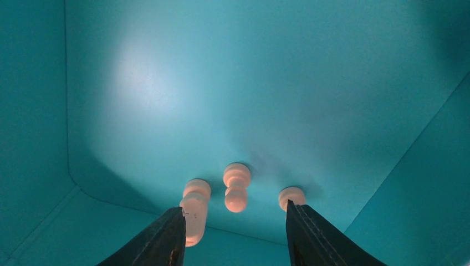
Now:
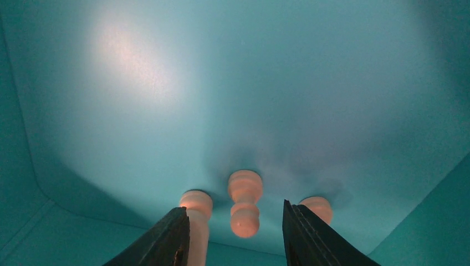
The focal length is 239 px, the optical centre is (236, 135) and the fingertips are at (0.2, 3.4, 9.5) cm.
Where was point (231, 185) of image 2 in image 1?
[226, 174]
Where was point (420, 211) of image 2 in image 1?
[374, 202]
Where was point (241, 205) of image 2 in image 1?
[234, 187]
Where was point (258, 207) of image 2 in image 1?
[247, 191]
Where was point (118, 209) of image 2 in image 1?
[132, 195]
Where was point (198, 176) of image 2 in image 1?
[200, 168]
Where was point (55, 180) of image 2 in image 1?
[83, 168]
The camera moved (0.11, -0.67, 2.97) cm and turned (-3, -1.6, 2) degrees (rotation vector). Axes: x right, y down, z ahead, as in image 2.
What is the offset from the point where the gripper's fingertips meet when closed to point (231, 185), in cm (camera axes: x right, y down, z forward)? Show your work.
Same point in image 1: (226, 174)
Lens distortion: small
Without the rotation = (226, 174) rotated by (3, 1.6, -2) degrees = (234, 161)
Disparity in y = 161 - 185 = -24 px
Pixels from centre = 161 - 135 = 26 px
Depth = (focal length · move down - pixels from centre · move ahead) / disparity = (239 · (-0.67) - 26 · 2.97) / (-24) = (-160.13 - 77.22) / (-24) = -237.35 / (-24) = 9.9 cm
Right of the camera = (x - centre x) · depth / focal length = (231 - 236) · 9.9 / 239 = -0.2 cm
Down from the camera = (y - centre y) · depth / focal length = (185 - 135) · 9.9 / 239 = 2.1 cm
From the fingertips = (right, down, depth) - fingertips = (-0.2, 2.1, 9.9) - (0.2, 3.4, 9.5) = (-0.4, -1.3, 0.4) cm
Would closing now pinch that exact spot? maybe
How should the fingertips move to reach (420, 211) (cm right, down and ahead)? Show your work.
Same point in image 1: (374, 202)
Lens distortion: small
Without the rotation = (374, 202) rotated by (3, 1.6, -2) degrees = (383, 185)
Disparity in x = 383 - 420 = -37 px
Pixels from centre = 383 - 236 = 147 px
Depth = (focal length · move right - pixels from centre · move ahead) / disparity = (239 · 0.11 - 147 · 2.97) / (-37) = (26.29 - 436.59) / (-37) = -410.3 / (-37) = 11.1 cm
Right of the camera ≈ 8.7 cm
Down from the camera ≈ 3.6 cm
From the fingertips = (right, down, depth) - fingertips = (8.7, 3.6, 11.1) - (0.2, 3.4, 9.5) = (8.5, 0.2, 1.6) cm
Would closing now pinch that exact spot? no
